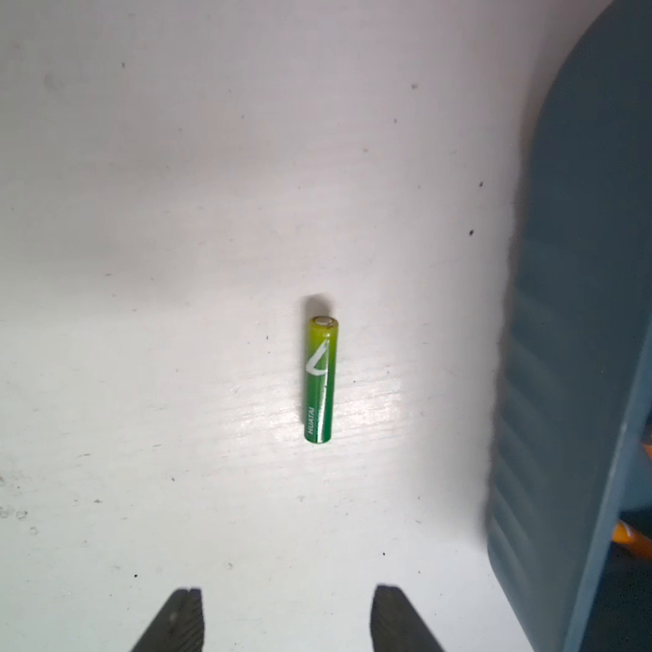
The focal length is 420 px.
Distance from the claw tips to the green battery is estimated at 66 millimeters.
